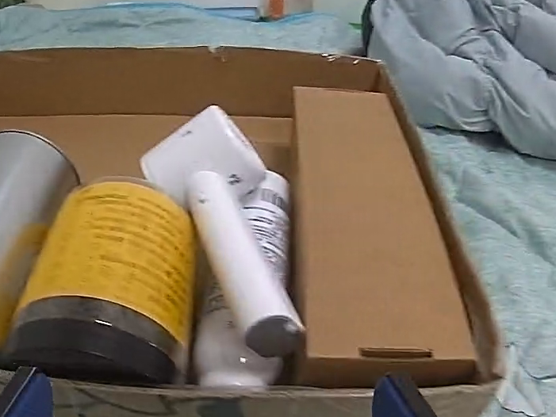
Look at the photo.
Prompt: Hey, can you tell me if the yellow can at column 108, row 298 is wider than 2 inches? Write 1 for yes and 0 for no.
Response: 1

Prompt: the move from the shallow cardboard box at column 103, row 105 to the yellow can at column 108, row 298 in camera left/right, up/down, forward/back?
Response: 2.8 inches to the right; 6.4 inches down; 11.4 inches back

